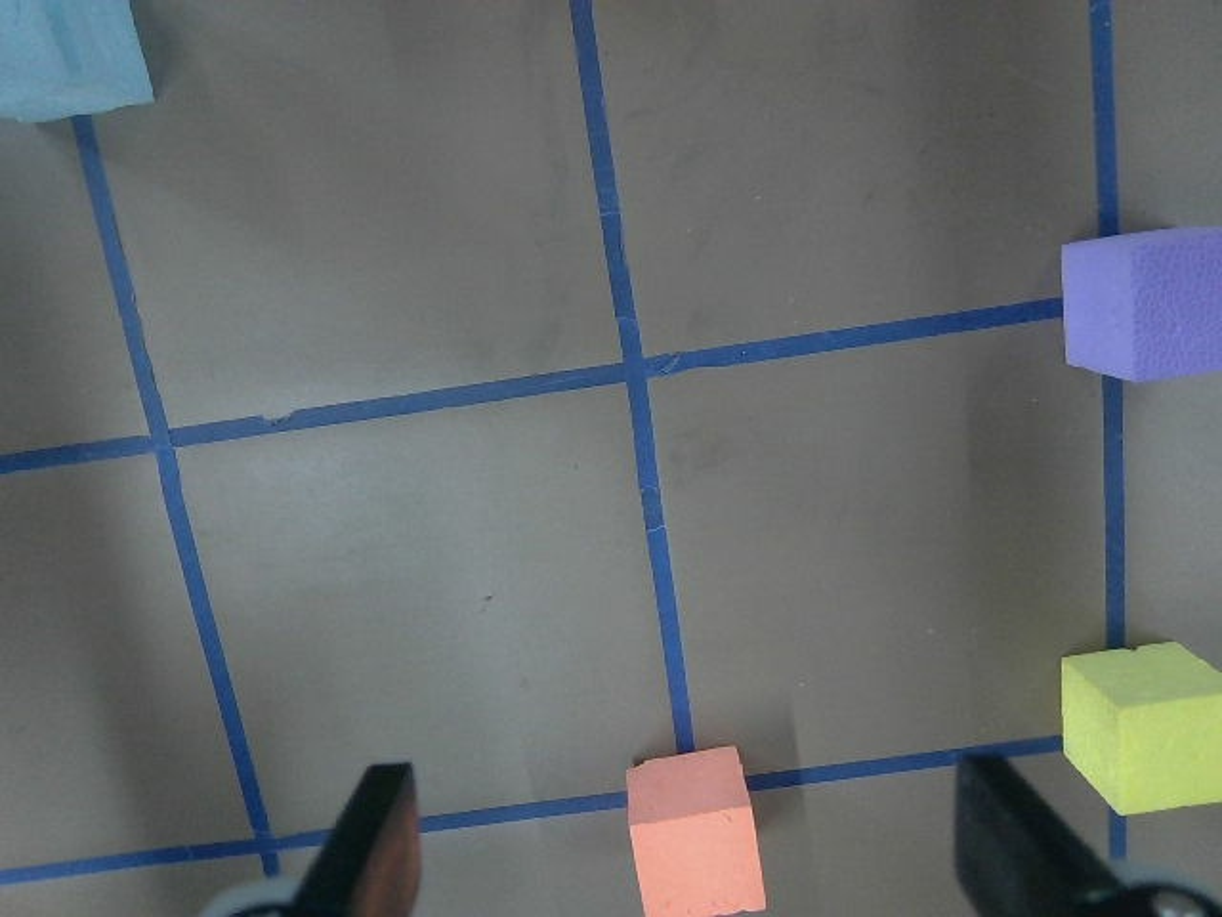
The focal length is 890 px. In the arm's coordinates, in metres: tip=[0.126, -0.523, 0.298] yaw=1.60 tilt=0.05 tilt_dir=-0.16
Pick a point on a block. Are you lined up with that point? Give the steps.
Block: at (690, 803)
Spot straight below the gripper: (644, 479)
Offset right in the picture ≈ 0.019 m
Offset up in the picture ≈ -0.158 m
Picture right, in the arm's axes = (cos(yaw), sin(yaw)) = (cos(1.60), sin(1.60)) = (-0.029, 1.000)
Picture up, in the arm's axes = (-sin(yaw), cos(yaw)) = (-1.000, -0.029)
Move = offset right × picture right + offset up × picture up = 0.019 × (-0.029, 1.000) + (-0.158) × (-1.000, -0.029) = (0.157, 0.024) m
Target = tip + move = (0.126, -0.523) + (0.157, 0.024) = (0.283, -0.499) m
Distance to move = √(0.157² + 0.024²) = 0.159 m
Lined up (within 0.02 m)? 0.159 ≥ 0.02, so no
